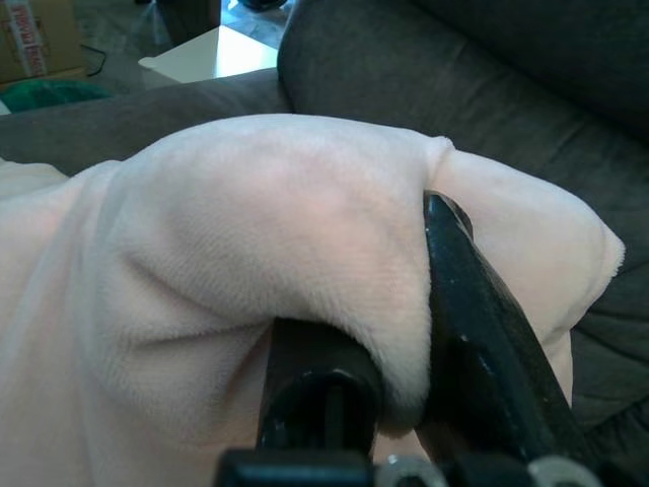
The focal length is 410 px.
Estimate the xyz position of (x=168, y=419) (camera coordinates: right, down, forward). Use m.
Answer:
(-0.026, 0.032, 0.069)

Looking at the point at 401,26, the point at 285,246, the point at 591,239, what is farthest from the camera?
the point at 401,26

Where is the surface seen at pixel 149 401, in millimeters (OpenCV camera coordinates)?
(-29, 28, 67)

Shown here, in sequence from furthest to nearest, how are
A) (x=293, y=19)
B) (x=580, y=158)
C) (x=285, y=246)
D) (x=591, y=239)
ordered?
(x=293, y=19) > (x=580, y=158) > (x=591, y=239) > (x=285, y=246)

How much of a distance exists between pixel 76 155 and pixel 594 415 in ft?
2.175

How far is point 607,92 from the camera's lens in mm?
401

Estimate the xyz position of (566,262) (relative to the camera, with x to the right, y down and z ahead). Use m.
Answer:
(0.054, 0.006, 0.090)

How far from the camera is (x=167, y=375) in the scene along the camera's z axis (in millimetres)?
67

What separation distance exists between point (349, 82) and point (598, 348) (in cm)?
43.6

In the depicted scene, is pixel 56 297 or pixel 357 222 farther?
pixel 56 297

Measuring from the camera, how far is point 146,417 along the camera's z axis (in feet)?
0.228

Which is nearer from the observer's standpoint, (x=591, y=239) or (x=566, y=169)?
(x=591, y=239)

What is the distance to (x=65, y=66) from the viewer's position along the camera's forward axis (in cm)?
102.5

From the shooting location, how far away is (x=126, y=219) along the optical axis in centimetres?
6.6

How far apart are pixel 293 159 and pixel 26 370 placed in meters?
0.083

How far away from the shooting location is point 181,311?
63mm

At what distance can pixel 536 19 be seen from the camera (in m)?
0.411

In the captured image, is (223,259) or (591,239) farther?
(591,239)

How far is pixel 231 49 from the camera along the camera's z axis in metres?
1.128

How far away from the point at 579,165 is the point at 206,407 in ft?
1.545

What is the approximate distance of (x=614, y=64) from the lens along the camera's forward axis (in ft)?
1.262

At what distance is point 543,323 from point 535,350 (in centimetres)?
3.5
